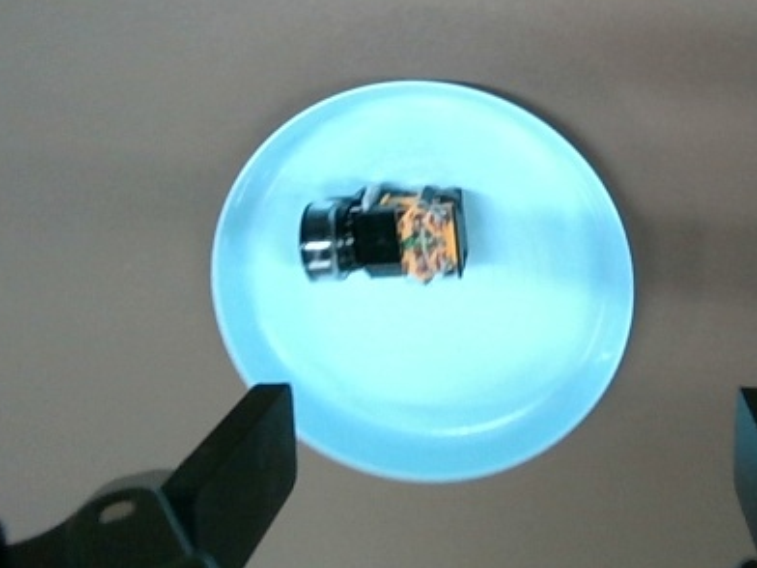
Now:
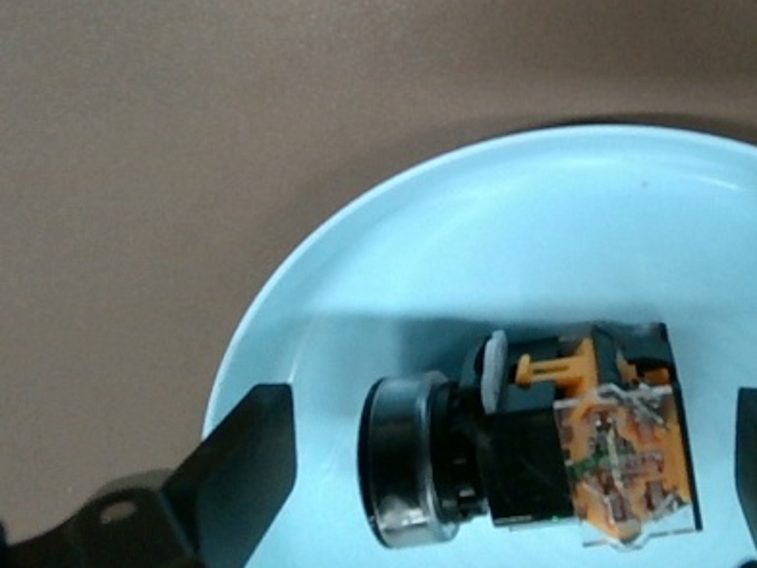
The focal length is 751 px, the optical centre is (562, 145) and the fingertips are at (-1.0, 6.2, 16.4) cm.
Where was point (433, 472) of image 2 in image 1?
[336, 243]
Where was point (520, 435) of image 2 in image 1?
[378, 224]
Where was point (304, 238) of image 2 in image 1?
[279, 129]
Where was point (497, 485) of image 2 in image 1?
[365, 247]
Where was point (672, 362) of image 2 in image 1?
[460, 202]
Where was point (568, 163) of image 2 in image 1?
[425, 103]
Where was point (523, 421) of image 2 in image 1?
[380, 217]
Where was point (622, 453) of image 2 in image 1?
[427, 237]
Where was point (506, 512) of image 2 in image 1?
[369, 261]
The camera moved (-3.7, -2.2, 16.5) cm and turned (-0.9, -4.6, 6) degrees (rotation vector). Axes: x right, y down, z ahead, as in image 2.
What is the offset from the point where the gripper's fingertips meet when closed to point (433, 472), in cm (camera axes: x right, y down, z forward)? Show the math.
Same point in image 1: (336, 243)
Lens distortion: small
Corrected for the turn = (336, 243) rotated by (0.9, 4.6, -6) degrees = (411, 249)
Disparity in y = 249 - 472 = -223 px
Pixels from centre = 249 - 145 = 104 px
Depth = (focal length * move down - pixels from centre * move ahead) / disparity = (751 * (-2.2) - 104 * 16.5) / (-223) = (-1652.2 - 1716) / (-223) = -3368.2 / (-223) = 15.1 cm
Right of the camera = (x - centre x) * depth / focal length = (433 - 562) * 15.1 / 751 = -2.6 cm
Down from the camera = (y - centre y) * depth / focal length = (472 - 145) * 15.1 / 751 = 6.6 cm
Offset = (right, down, depth) - fingertips = (-2.6, 6.6, 15.1) - (-1.0, 6.2, 16.4) = (-1.6, 0.4, -1.3) cm
Is that point where the fingertips would close? yes
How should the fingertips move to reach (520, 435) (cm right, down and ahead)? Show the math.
Same point in image 1: (378, 224)
Lens distortion: small
Corrected for the turn = (378, 224) rotated by (0.9, 4.6, -6) degrees = (449, 226)
Disparity in y = 226 - 435 = -209 px
Pixels from centre = 226 - 145 = 81 px
Depth = (focal length * move down - pixels from centre * move ahead) / disparity = (751 * (-2.2) - 81 * 16.5) / (-209) = (-1652.2 - 1336.5) / (-209) = -2988.7 / (-209) = 14.3 cm
Right of the camera = (x - centre x) * depth / focal length = (520 - 562) * 14.3 / 751 = -0.8 cm
Down from the camera = (y - centre y) * depth / focal length = (435 - 145) * 14.3 / 751 = 5.5 cm
Offset = (right, down, depth) - fingertips = (-0.8, 5.5, 14.3) - (-1.0, 6.2, 16.4) = (0.2, -0.7, -2.1) cm
Is that point where the fingertips would close? yes
